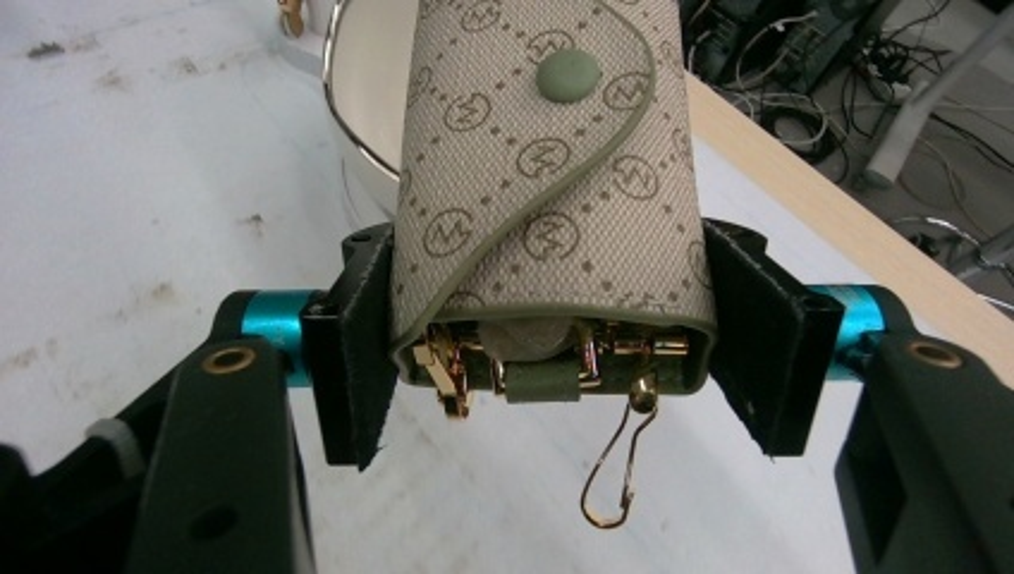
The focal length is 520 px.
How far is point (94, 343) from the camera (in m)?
0.21
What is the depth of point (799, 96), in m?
1.43
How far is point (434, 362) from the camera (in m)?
0.09
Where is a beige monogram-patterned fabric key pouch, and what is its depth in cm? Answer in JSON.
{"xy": [551, 290], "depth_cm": 8.4}
